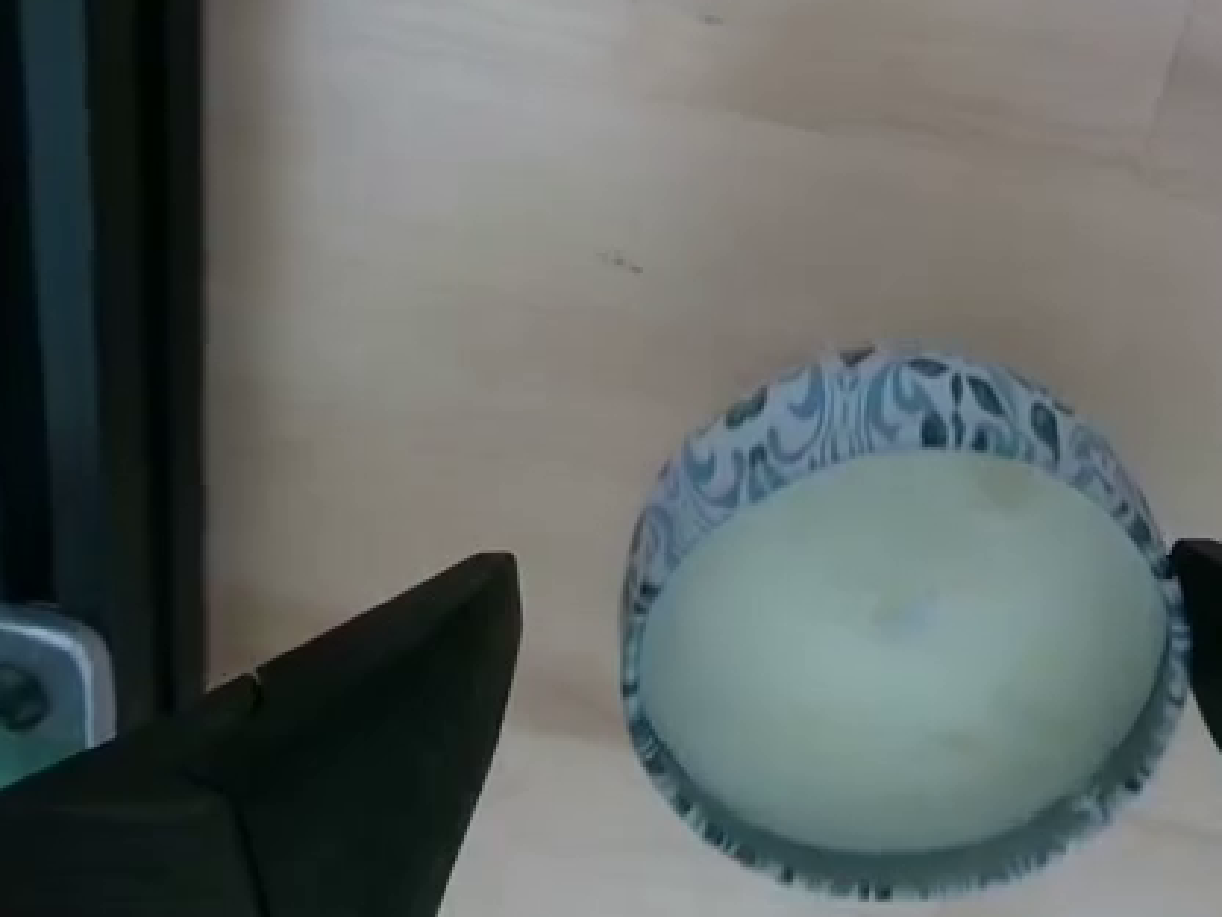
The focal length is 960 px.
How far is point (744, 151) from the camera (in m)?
0.11
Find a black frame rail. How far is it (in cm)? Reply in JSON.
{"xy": [54, 257], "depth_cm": 10.5}
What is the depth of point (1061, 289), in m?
0.12
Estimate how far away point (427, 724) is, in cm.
8.4
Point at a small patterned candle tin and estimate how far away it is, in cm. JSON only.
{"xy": [903, 668], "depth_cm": 9.9}
